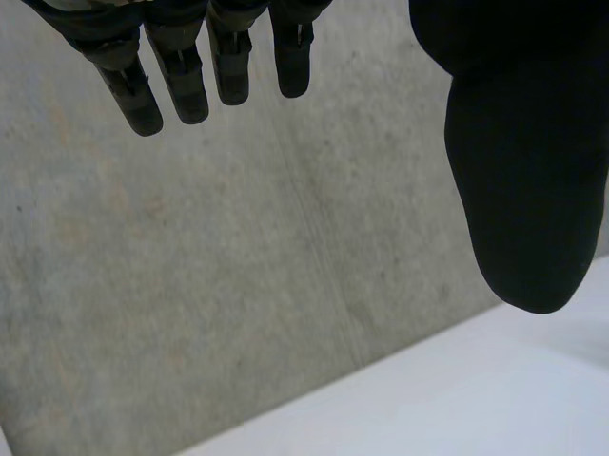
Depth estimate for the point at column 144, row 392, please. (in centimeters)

61.7 cm or so.

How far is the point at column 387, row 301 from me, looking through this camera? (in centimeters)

72.1 cm, roughly.

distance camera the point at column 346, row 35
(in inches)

I'd say 27.8 in.

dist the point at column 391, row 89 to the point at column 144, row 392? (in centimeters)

Close to 70.8 cm.

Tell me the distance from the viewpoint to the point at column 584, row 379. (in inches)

Depth: 17.8 in.

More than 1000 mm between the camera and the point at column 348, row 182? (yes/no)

no

